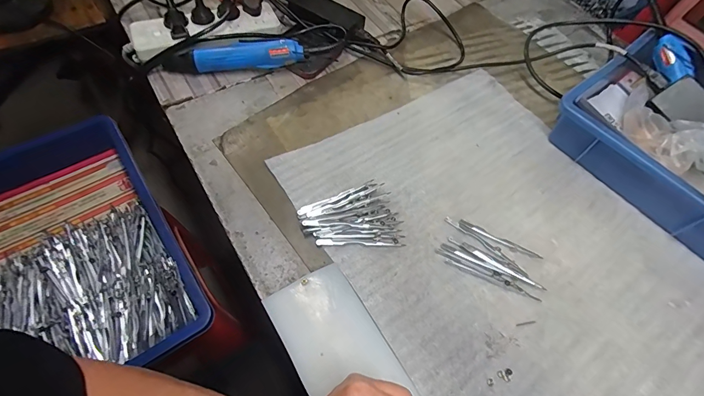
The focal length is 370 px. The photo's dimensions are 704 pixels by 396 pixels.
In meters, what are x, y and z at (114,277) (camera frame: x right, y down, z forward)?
(-0.326, 0.109, 0.504)

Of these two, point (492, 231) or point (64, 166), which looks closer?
point (492, 231)

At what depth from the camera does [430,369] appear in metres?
0.381

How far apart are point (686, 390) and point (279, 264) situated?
460mm

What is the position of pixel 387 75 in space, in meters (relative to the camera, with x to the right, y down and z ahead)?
(0.059, -0.200, 0.598)

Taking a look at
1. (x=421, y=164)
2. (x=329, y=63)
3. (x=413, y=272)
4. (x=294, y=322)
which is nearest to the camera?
(x=294, y=322)

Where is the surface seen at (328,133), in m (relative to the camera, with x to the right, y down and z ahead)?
(-0.033, -0.093, 0.526)

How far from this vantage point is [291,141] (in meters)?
0.510

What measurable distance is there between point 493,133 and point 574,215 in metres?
0.160

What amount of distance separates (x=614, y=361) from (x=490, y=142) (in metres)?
0.309

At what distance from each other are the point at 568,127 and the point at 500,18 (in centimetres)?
30.2

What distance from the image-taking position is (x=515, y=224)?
48.0 centimetres

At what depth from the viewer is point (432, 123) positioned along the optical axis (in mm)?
554

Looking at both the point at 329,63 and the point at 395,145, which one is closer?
the point at 395,145

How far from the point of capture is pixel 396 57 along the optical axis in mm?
603

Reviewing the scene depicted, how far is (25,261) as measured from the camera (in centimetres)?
49.8

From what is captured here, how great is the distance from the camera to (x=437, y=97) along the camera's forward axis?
585 mm

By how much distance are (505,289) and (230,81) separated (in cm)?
48.2

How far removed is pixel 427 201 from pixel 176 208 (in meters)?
1.026

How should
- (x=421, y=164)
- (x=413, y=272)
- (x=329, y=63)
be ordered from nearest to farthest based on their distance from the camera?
(x=413, y=272) < (x=421, y=164) < (x=329, y=63)

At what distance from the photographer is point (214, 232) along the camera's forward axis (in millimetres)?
1360

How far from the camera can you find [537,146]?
539mm

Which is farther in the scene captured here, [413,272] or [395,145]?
[395,145]
